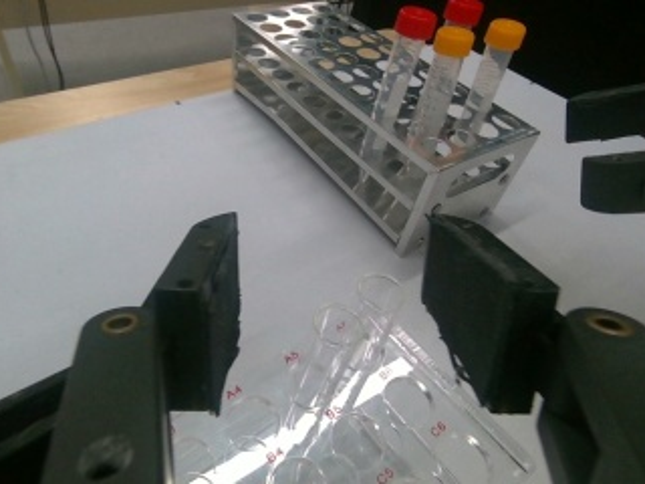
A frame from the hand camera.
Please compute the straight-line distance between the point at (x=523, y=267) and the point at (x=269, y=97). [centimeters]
33.6 cm.
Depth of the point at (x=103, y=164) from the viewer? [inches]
12.5 in.
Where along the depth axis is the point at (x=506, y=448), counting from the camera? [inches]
8.6 in.
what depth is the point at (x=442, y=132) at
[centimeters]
27.9 cm.
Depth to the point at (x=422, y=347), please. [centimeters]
25.6 cm.
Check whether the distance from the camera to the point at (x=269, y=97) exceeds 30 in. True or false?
False.
